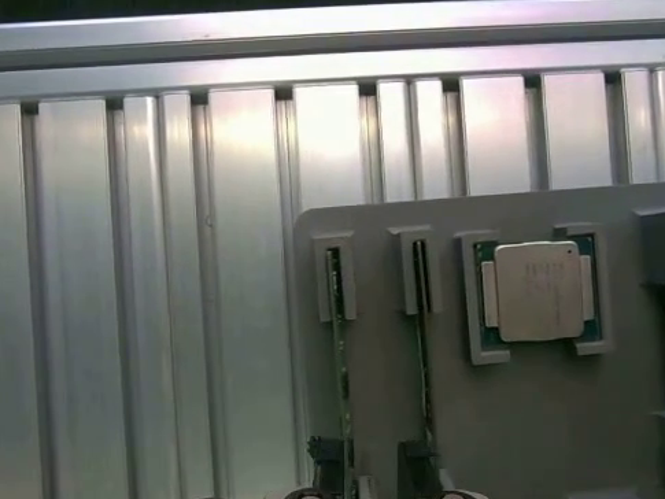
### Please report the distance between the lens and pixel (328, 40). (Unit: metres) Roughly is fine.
0.26

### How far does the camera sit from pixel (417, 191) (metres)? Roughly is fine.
0.26

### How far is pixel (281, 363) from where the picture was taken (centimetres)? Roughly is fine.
25

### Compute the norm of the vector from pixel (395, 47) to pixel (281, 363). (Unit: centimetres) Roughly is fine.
16

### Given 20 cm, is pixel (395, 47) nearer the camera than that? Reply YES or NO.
NO

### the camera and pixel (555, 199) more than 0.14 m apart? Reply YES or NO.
YES

